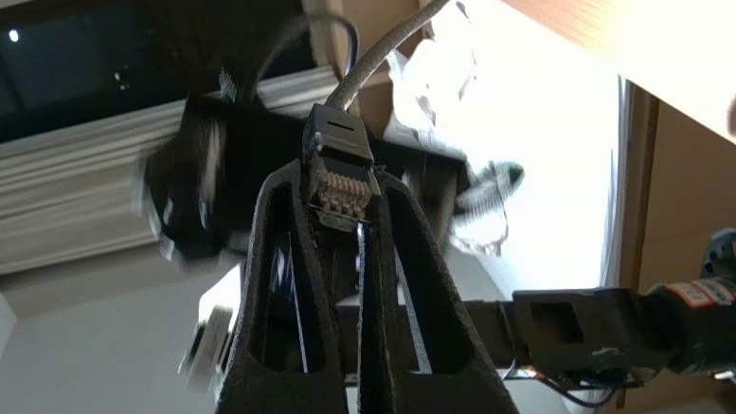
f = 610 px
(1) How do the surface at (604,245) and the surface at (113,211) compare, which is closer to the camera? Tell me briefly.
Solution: The surface at (604,245).
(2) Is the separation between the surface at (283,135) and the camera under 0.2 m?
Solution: No.
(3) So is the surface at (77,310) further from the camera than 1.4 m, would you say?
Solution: Yes.
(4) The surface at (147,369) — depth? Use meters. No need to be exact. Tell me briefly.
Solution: The camera is 2.5 m from the surface at (147,369).
